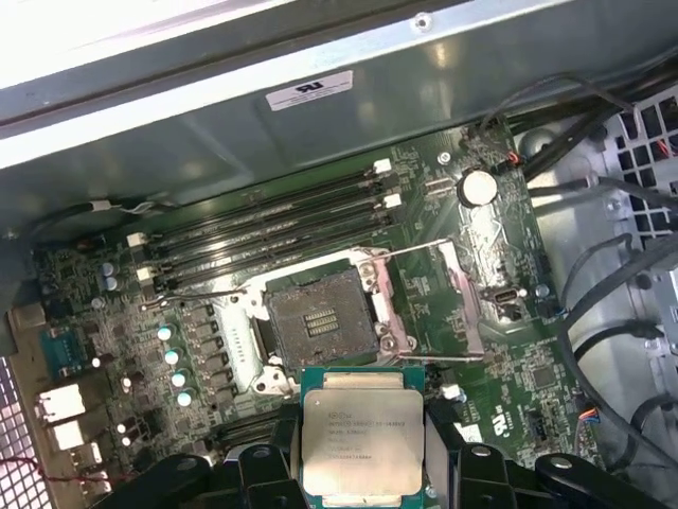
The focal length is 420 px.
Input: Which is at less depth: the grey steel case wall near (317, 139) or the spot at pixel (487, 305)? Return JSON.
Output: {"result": "grey steel case wall near (317, 139)"}
